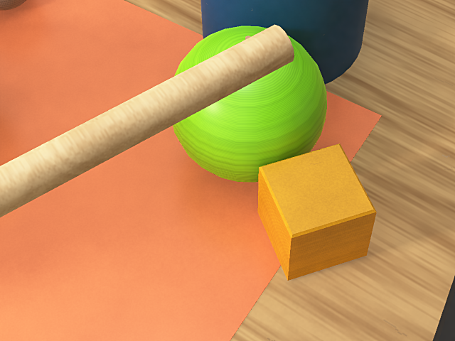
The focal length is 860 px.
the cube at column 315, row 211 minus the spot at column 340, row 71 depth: -94 millimetres
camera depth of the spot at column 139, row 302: 387 millimetres
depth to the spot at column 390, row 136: 440 millimetres
